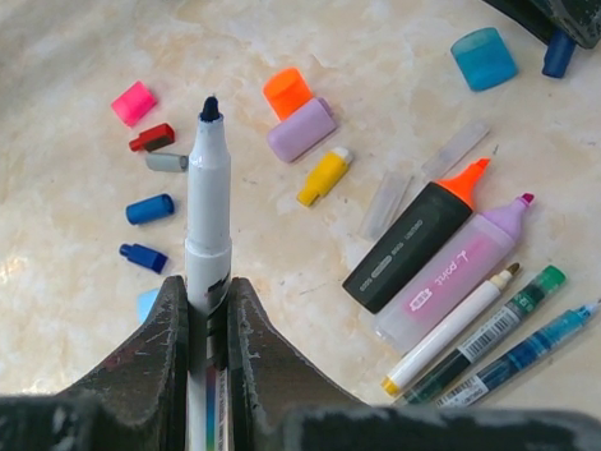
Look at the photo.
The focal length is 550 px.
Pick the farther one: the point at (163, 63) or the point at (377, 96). point at (163, 63)
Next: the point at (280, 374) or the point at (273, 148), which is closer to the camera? point at (280, 374)
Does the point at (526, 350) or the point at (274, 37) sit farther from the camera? point at (274, 37)
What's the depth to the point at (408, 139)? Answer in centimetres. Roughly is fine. 33
